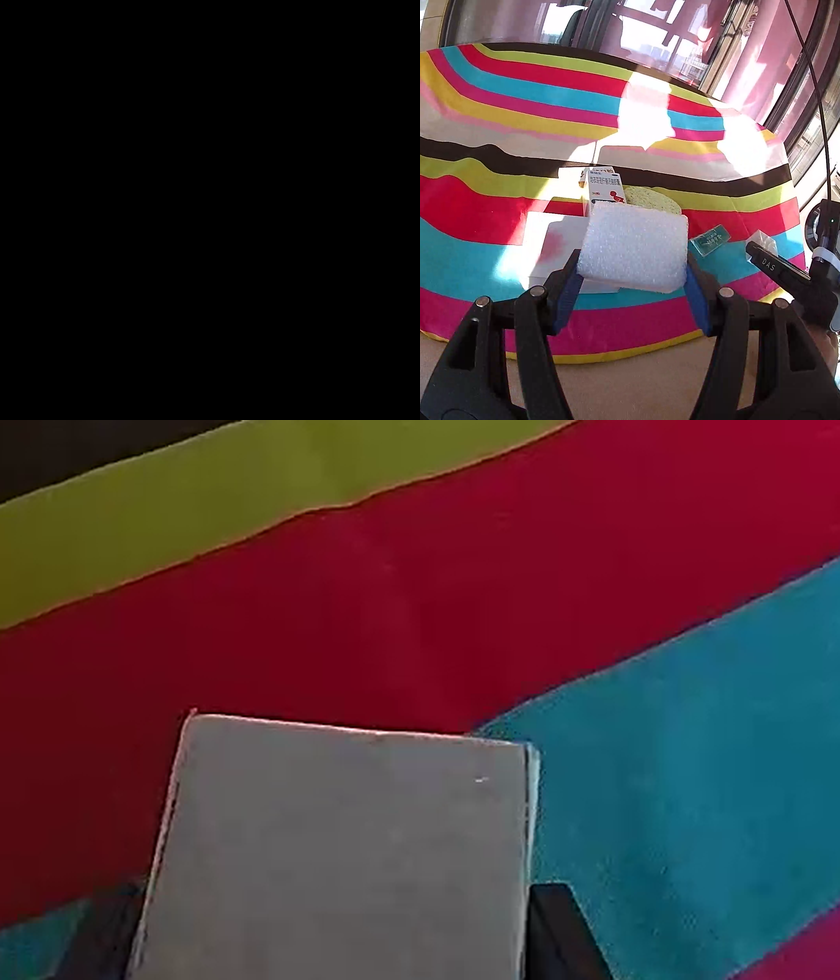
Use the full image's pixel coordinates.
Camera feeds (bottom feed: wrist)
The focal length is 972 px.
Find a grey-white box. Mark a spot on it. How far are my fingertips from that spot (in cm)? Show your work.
Where the fingertips would meet: pixel (333, 917), depth ≈ 12.9 cm
Grey-white box: pixel (338, 900), depth ≈ 10.4 cm
Ahead = object depth - fingertip depth = 10.4 - 12.9 = -2.5 cm
Right of the fingertips ≈ 0.0 cm
Down from the fingertips ≈ -0.9 cm
Distance = √(ahead² + right² + down²) = √((-2.5)² + 0.0² + (-0.9)²) = 2.7 cm
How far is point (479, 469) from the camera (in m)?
0.22
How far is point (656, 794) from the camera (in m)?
0.16
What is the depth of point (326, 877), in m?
0.11
